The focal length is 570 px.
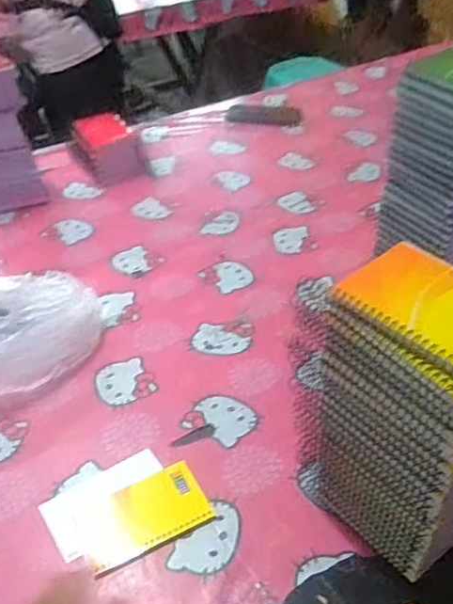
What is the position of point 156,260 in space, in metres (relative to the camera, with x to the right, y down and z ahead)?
(-0.112, -0.060, 0.957)

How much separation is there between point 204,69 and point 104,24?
2.313ft

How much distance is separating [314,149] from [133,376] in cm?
74.6

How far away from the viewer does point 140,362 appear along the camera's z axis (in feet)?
2.475

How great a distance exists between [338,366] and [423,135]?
422mm

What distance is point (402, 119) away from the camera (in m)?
0.749

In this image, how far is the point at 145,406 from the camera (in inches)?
27.25

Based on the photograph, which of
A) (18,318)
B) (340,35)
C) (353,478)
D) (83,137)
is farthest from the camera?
(340,35)

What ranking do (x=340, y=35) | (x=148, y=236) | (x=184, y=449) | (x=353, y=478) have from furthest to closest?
(x=340, y=35)
(x=148, y=236)
(x=184, y=449)
(x=353, y=478)

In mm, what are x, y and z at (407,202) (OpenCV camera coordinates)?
(249, -129, 800)

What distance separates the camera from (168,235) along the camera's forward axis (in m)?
1.019

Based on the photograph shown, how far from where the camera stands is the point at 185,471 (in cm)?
60.1

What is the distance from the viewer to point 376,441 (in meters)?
0.424

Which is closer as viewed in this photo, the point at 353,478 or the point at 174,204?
the point at 353,478

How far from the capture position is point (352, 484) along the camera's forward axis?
0.494 m

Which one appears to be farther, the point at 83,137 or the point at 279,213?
the point at 83,137

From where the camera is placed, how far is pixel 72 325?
2.474ft

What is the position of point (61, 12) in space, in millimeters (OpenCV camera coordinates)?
(-484, -835, 1900)

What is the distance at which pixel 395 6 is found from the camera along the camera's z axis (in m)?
2.327

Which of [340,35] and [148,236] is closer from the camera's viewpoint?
[148,236]

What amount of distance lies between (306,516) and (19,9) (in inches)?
73.07

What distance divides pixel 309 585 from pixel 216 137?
41.22 inches

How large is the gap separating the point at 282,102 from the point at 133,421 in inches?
40.19
